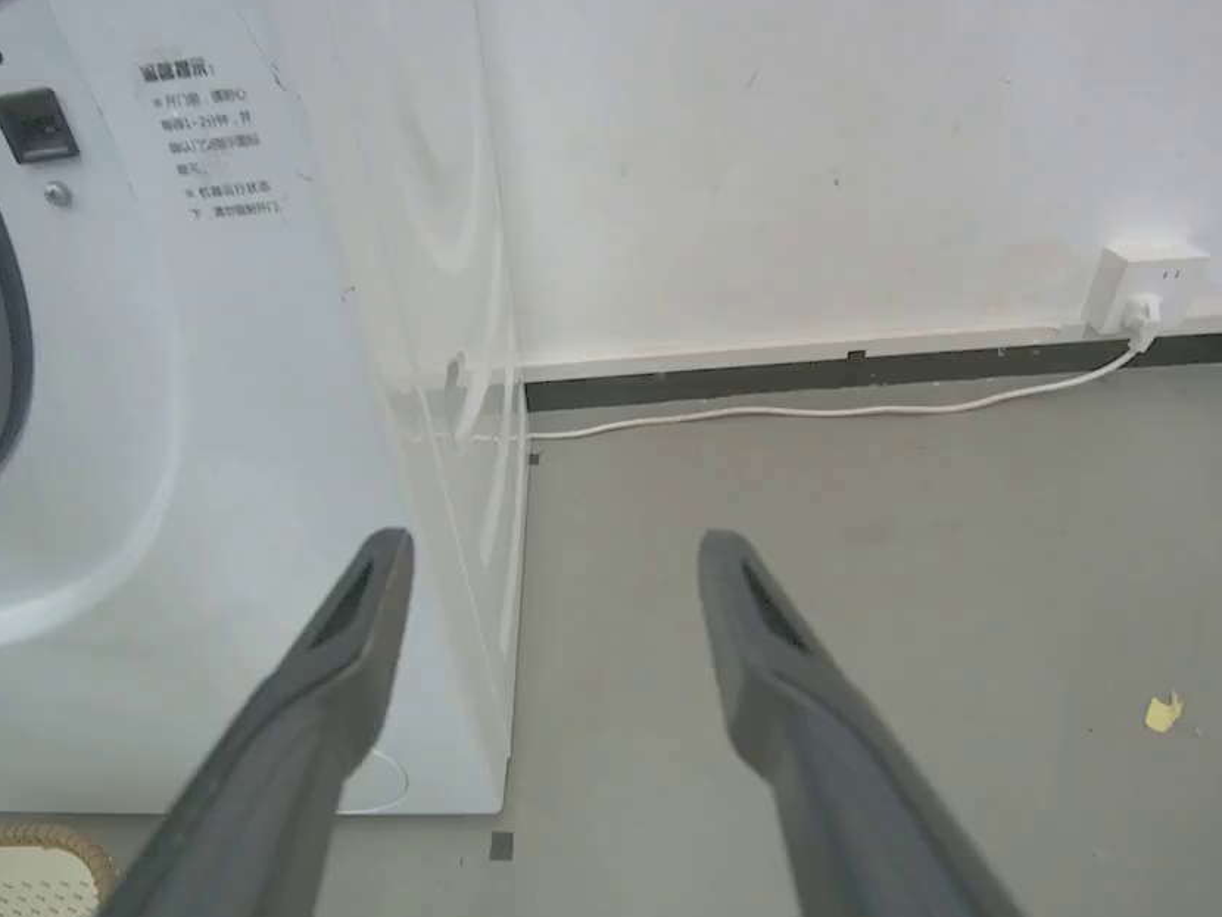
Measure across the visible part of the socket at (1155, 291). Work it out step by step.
True size ≈ 10.5 cm
Edges: (1095, 276), (1189, 300)
Apparent size = √((1189 − 1095)² + (300 − 276)²) = 97 px
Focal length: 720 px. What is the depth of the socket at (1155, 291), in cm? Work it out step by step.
Distance from the camera = focal length × true size ÷ apparent size = 720 × 10.5 ÷ 97 = 77.9 cm
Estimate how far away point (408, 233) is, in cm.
33.0
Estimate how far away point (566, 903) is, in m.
0.489
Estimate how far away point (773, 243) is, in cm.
76.0
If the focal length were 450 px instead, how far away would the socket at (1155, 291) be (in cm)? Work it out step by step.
Distance from the camera = focal length × true size ÷ apparent size = 450 × 10.5 ÷ 97 = 48.7 cm
